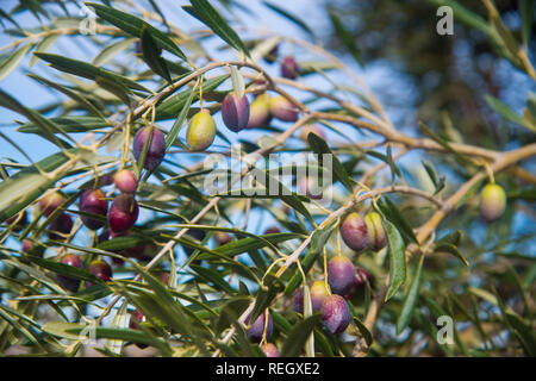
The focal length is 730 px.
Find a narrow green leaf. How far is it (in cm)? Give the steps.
Pixel: (410, 299)
Edges: (399, 333), (423, 255)
Size in pixels = √((423 − 399)² + (333 − 255)²) = 82 px
Real size ≈ 4.5 cm
Depth = focal length × real size ÷ size in pixels = 730 × 4.5 ÷ 82 = 40.1 cm
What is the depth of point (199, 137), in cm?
34.4
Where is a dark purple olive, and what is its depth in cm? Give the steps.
Pixel: (151, 148)
Edges: (148, 127), (151, 170)
Size in pixels = √((151 − 148)² + (170 − 127)²) = 43 px
Real size ≈ 2.0 cm
Depth = focal length × real size ÷ size in pixels = 730 × 2.0 ÷ 43 = 34.0 cm
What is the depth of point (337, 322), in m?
0.343
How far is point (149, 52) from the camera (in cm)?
33.9
